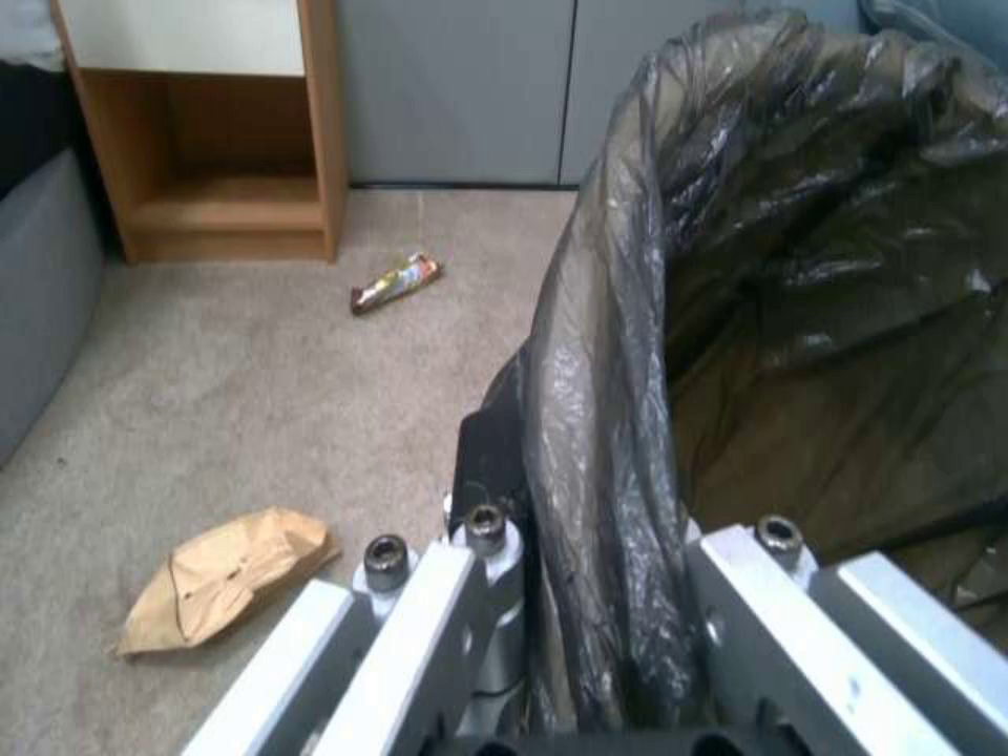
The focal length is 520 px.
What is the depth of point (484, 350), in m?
0.87
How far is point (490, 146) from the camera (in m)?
1.25
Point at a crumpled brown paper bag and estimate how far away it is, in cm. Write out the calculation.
Location: (215, 579)
Edges: (190, 539), (241, 617)
Size in the image = √((241 - 190)² + (617 - 539)²) = 93 px
Real size ≈ 9.0 cm
Depth = focal length · real size / size in the image = 520 · 9.0 / 93 = 50.3 cm
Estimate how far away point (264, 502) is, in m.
0.63
